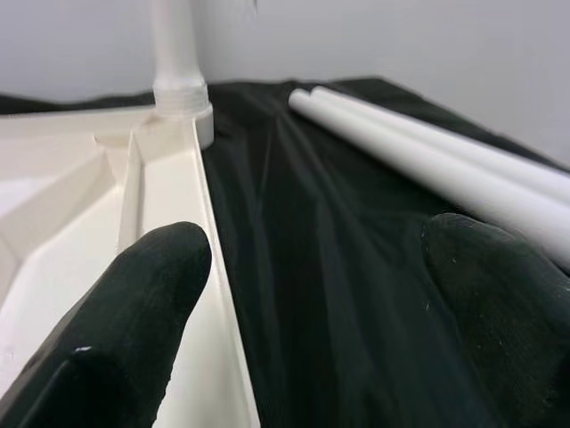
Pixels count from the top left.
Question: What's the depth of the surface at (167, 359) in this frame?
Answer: ~7.1 cm

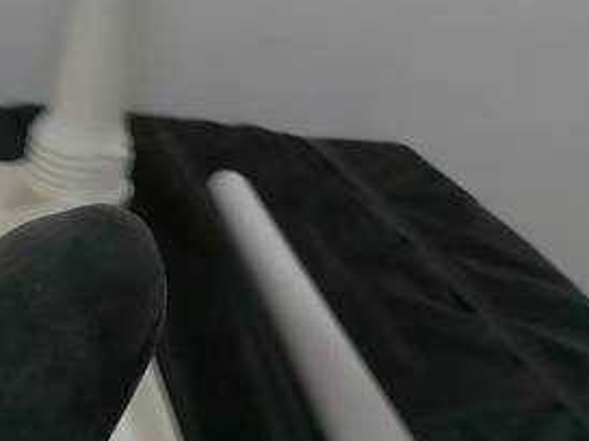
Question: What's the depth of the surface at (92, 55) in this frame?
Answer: ~42.1 cm

